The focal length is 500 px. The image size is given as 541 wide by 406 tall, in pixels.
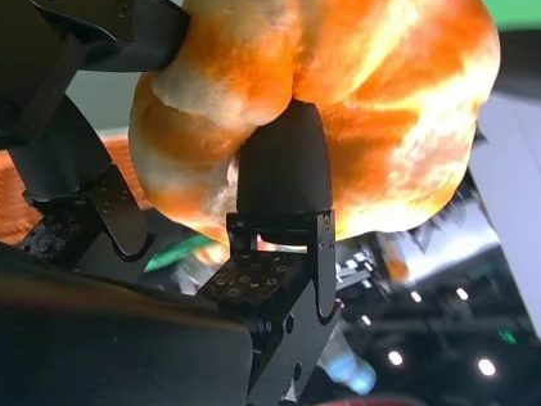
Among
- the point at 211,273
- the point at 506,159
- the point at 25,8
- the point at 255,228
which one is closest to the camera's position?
the point at 25,8

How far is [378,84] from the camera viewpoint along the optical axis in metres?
0.122

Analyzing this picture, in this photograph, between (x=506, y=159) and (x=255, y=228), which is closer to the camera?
(x=255, y=228)

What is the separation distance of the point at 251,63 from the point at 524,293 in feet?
9.345

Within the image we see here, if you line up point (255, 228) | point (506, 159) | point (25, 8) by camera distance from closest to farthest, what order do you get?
point (25, 8)
point (255, 228)
point (506, 159)

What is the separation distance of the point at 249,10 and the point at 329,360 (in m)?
1.120

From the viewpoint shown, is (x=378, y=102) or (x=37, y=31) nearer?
(x=37, y=31)

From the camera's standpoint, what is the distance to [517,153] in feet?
8.139

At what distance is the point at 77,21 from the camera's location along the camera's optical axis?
0.078 meters

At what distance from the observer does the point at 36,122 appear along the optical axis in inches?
2.84

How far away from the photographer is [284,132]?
118mm

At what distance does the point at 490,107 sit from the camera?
2557 millimetres

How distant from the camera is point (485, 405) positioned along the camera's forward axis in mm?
4333

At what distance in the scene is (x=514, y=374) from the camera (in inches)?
179.90

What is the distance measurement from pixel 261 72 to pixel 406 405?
17.078 ft

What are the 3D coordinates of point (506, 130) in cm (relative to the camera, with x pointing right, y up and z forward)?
(119.4, 36.8, 250.5)

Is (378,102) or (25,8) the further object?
(378,102)

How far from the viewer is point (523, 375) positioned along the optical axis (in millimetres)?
4499

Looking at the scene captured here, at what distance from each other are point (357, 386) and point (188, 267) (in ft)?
1.656

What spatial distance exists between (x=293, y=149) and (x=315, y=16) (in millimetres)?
31

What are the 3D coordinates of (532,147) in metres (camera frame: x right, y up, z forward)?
(1.269, 0.272, 2.401)

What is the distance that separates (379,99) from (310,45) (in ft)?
0.086

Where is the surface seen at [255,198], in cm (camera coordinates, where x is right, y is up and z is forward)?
(-0.4, 0.1, 12.1)
